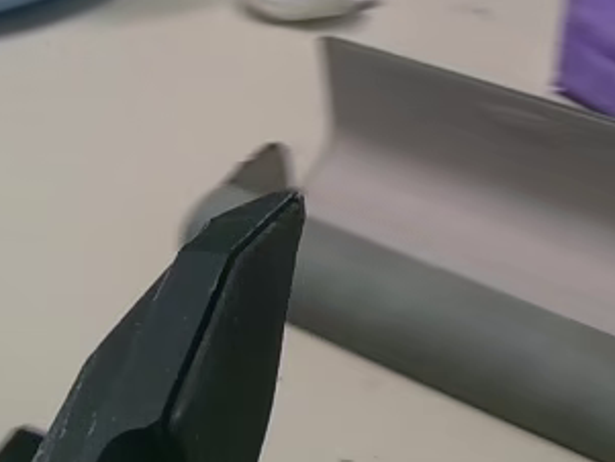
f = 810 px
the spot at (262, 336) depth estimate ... 0.109 meters
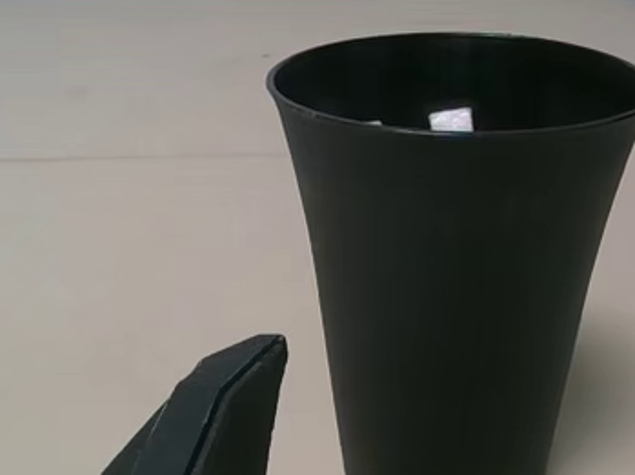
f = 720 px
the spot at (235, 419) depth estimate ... 0.100 meters
